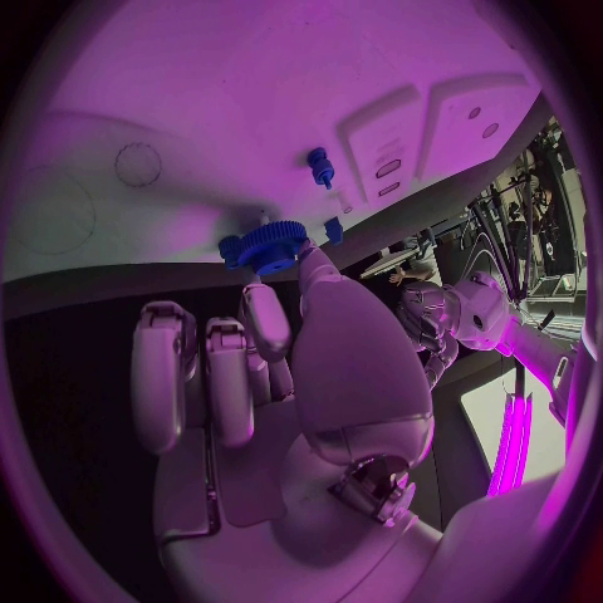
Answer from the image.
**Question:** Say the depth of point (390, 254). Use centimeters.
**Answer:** 138.4

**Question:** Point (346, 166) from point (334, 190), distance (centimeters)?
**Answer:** 2.7

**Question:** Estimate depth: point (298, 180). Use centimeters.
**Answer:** 11.1

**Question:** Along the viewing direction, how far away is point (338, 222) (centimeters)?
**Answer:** 18.8

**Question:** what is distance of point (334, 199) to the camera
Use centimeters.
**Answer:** 15.2

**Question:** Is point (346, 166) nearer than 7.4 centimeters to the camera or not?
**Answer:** nope

